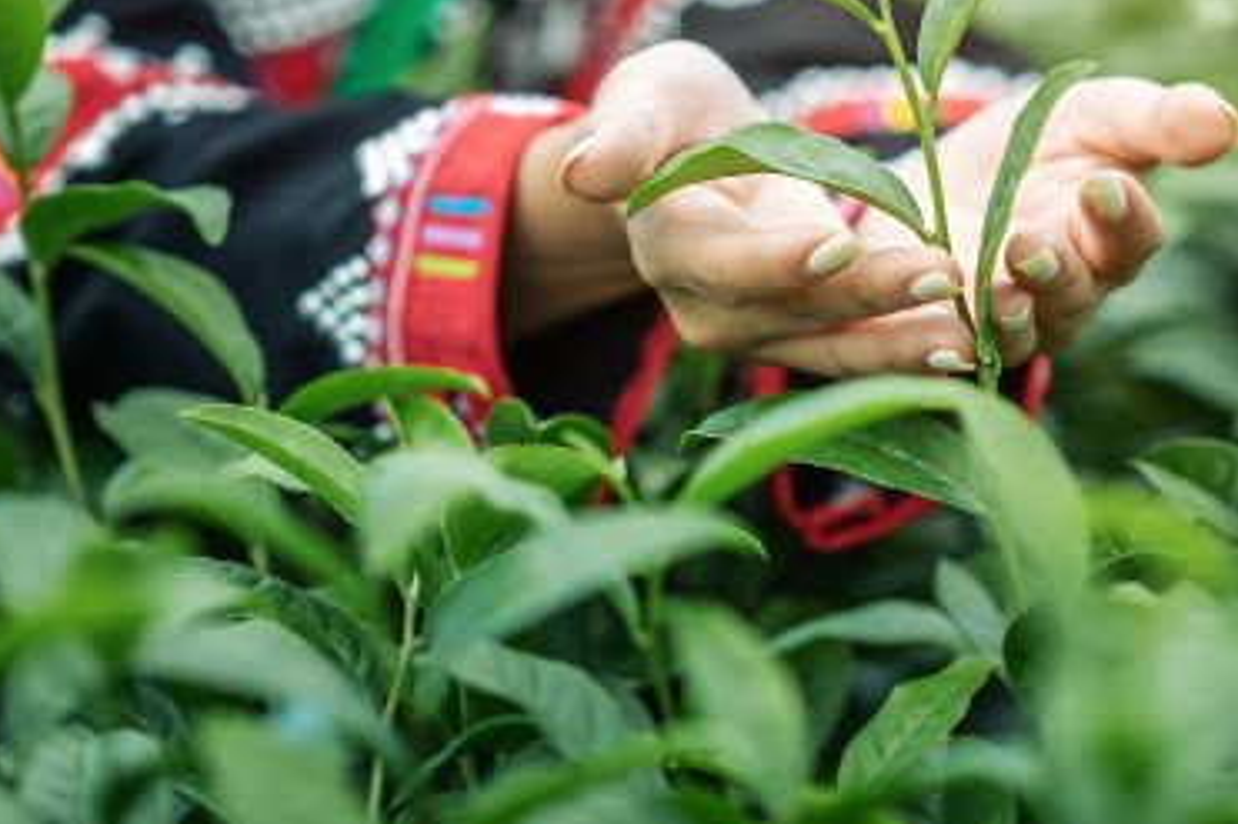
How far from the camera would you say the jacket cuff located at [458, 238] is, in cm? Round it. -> 89
